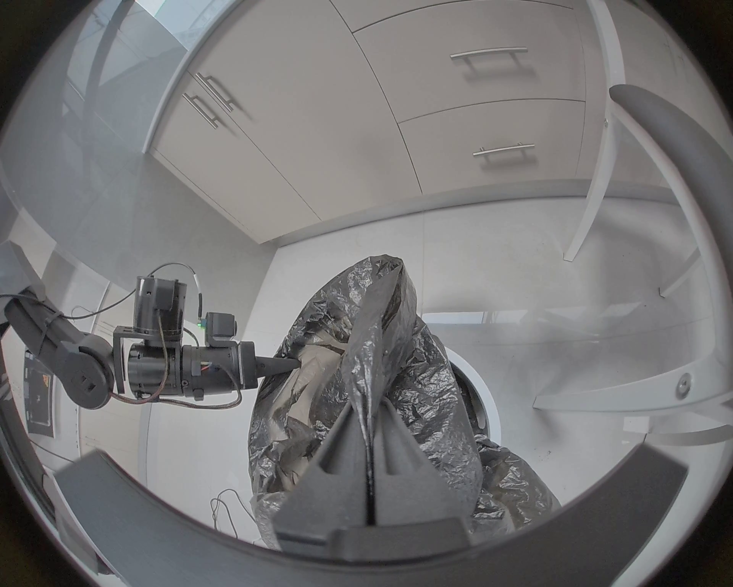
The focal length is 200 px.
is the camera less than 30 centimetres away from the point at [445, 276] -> no
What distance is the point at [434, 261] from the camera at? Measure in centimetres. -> 55.3 centimetres or so.
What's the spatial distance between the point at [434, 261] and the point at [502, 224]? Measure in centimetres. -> Looks like 24.4 centimetres.
